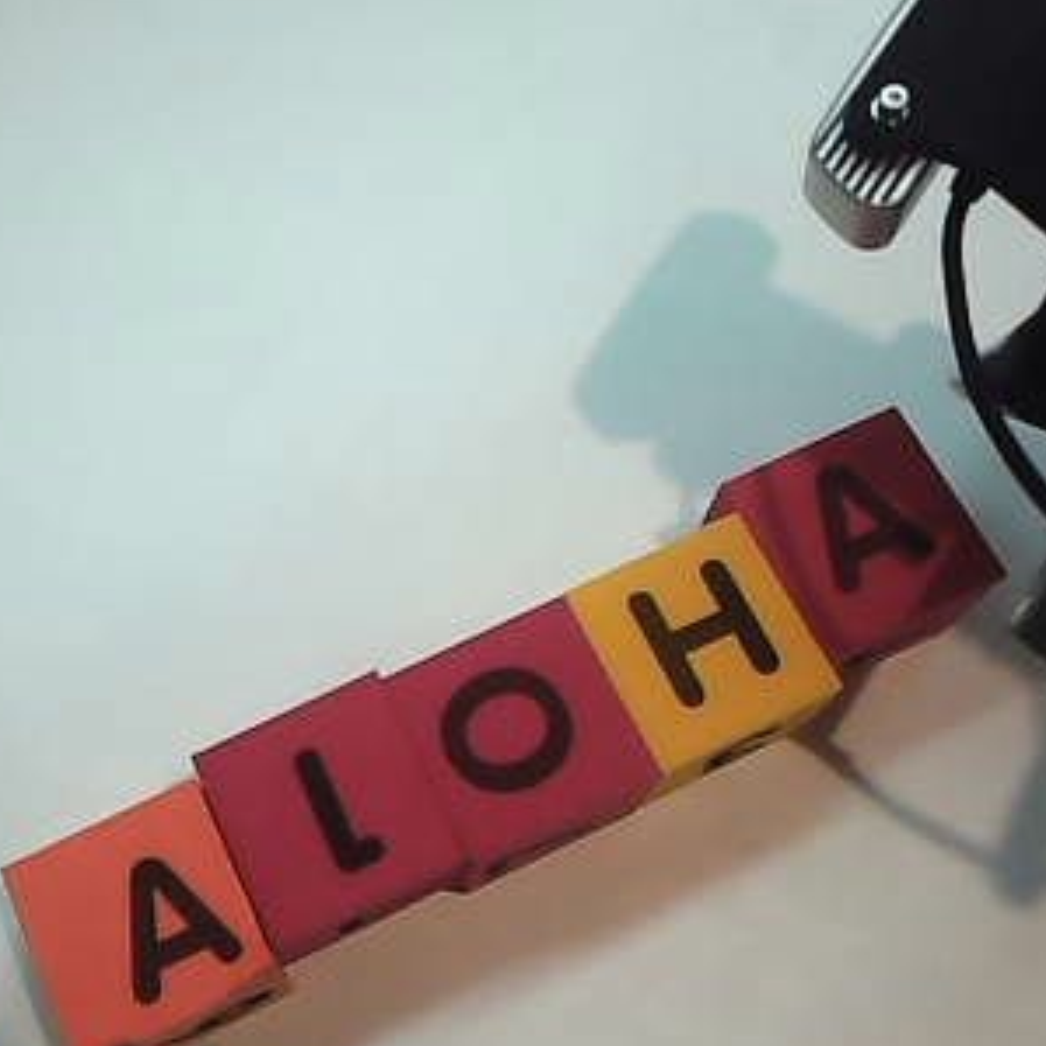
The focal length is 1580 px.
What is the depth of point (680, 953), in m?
0.408
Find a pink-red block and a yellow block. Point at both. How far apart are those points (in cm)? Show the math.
Pink-red block: pixel (327, 809), depth: about 37.6 cm
Yellow block: pixel (708, 648), depth: about 38.5 cm
Difference in the image plane: about 10.0 cm
Depth difference = 38.5 - 37.6 = 0.9 cm
Straight-line distance = sqrt(difference in the image plane^2 + depth difference^2) = sqrt(10.0^2 + 0.9^2) = 10.0 cm
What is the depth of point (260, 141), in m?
0.507
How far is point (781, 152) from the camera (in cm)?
49.4
